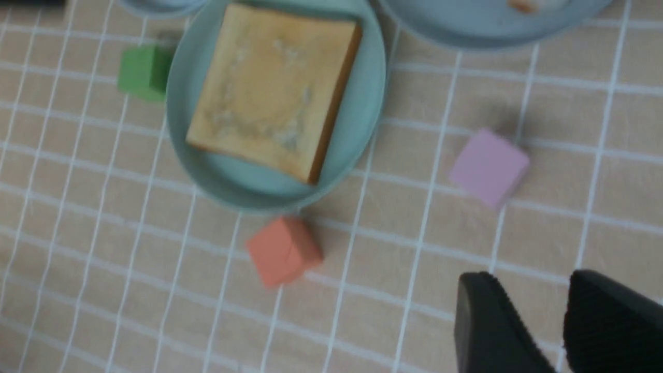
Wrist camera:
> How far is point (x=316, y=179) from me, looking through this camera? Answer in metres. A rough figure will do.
0.35 m
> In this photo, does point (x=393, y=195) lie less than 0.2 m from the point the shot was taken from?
No
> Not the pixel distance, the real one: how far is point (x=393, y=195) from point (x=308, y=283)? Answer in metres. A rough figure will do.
0.09 m
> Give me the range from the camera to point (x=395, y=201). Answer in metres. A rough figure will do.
0.33 m
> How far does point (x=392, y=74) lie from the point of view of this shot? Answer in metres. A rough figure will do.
0.34 m
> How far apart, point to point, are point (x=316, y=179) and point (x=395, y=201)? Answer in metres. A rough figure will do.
0.06 m
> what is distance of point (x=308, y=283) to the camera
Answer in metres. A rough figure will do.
0.35 m
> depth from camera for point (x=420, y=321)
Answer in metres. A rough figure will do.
0.32 m
